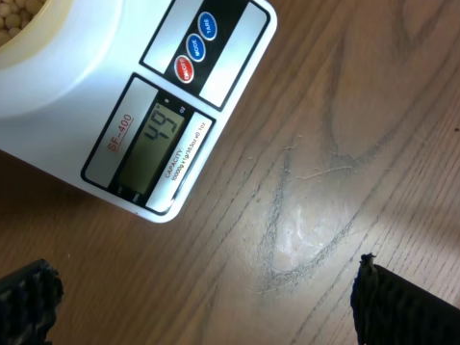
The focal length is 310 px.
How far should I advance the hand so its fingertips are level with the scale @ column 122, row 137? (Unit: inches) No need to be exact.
4 in

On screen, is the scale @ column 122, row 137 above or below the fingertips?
above

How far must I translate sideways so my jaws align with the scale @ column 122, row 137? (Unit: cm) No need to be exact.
5 cm to the left

